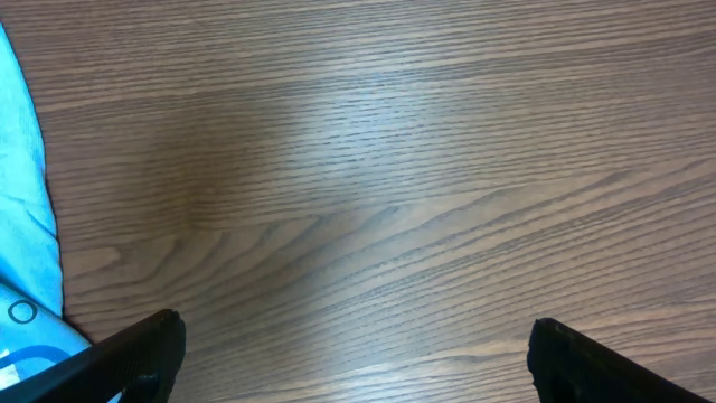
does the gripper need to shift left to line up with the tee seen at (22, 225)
Yes
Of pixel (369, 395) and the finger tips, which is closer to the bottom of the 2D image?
Pixel (369, 395)
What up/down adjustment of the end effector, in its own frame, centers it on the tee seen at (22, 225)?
Down by 36mm
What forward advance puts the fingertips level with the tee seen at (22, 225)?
Approximately 118mm
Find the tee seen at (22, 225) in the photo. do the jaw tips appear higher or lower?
Lower
